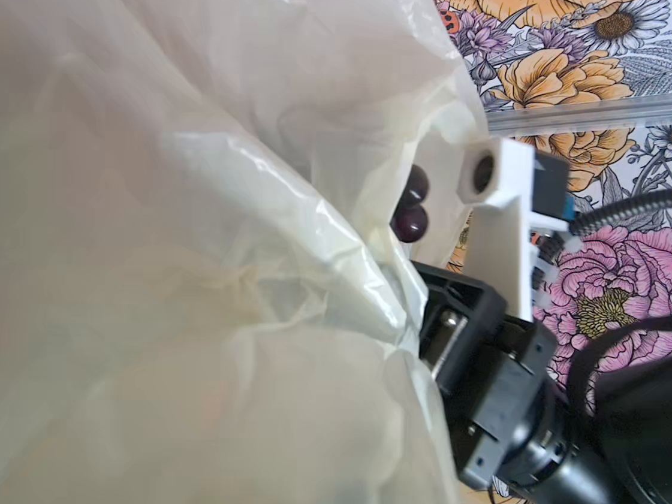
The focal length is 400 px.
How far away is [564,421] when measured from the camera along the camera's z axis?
0.620ft

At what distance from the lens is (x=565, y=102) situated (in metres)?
0.784

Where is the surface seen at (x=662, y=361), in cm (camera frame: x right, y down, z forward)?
(14.6, 4.5, 17.4)

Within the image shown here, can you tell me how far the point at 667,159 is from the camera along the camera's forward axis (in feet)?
2.319

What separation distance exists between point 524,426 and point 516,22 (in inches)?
25.65

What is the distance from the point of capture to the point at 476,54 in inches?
28.02

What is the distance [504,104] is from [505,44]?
0.179 m

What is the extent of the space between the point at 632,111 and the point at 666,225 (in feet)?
0.714

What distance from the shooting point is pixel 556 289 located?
75.9 centimetres

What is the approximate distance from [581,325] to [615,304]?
0.067 m

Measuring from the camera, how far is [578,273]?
744mm

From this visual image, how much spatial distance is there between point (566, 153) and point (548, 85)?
139 millimetres

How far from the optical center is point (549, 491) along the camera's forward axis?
191 millimetres

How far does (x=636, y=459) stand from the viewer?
0.169 meters

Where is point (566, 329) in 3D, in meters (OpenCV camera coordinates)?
(0.430, 0.133, 0.735)

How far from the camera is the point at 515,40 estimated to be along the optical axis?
0.659 meters

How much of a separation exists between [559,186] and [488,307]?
0.077 m

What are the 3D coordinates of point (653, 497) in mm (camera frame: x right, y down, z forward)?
(134, 97, 168)
